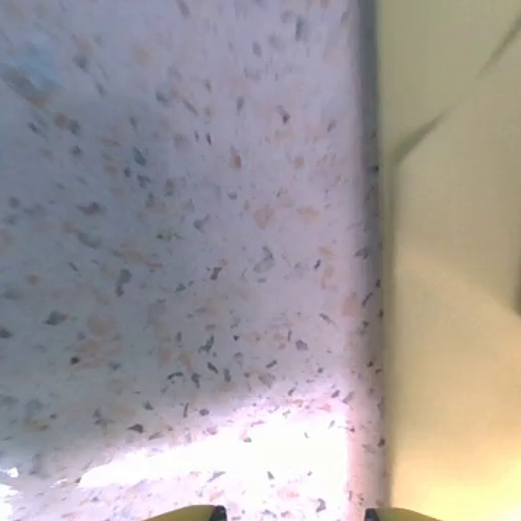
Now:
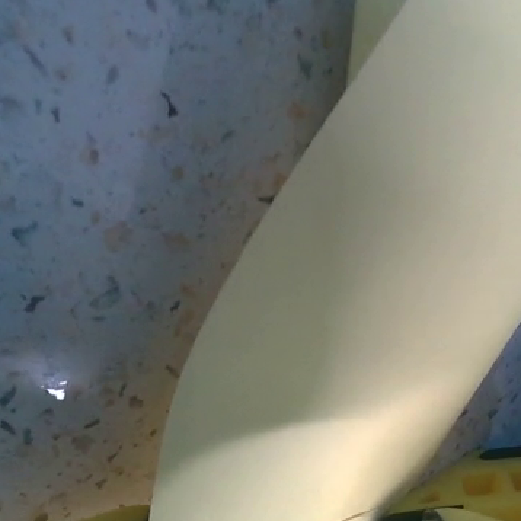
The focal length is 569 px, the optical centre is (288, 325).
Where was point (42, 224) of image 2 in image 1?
[213, 216]
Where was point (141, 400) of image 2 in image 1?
[306, 343]
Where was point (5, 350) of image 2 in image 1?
[202, 308]
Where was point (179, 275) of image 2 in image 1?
[316, 240]
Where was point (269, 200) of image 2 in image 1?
[377, 169]
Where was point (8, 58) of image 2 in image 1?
[174, 110]
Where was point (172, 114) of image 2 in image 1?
[286, 120]
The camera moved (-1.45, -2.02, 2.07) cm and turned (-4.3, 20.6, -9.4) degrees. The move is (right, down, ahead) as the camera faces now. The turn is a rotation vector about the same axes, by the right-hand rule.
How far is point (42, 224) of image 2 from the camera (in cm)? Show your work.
In image 1: (213, 216)
Lens distortion: small
Without the rotation = (213, 216) rotated by (4.3, -20.6, 9.4) degrees = (8, 124)
Disparity in y = 124 − 224 = -100 px
Pixels from centre = 124 − 325 = -201 px
Depth = (focal length × move down − pixels from centre × move ahead) ÷ disparity = (569 × (-2.02) − (-201) × 2.07) ÷ (-100) = (-1149.38 − (-416.07)) ÷ (-100) = -733.31 ÷ (-100) = 7.3 cm
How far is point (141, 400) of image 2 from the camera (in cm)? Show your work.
In image 1: (306, 343)
Lens distortion: small
Without the rotation = (306, 343) rotated by (4.3, -20.6, 9.4) degrees = (95, 285)
Disparity in y = 285 − 400 = -115 px
Pixels from centre = 285 − 325 = -40 px
Depth = (focal length × move down − pixels from centre × move ahead) ÷ disparity = (569 × (-2.02) − (-40) × 2.07) ÷ (-115) = (-1149.38 − (-82.8)) ÷ (-115) = -1066.58 ÷ (-115) = 9.3 cm
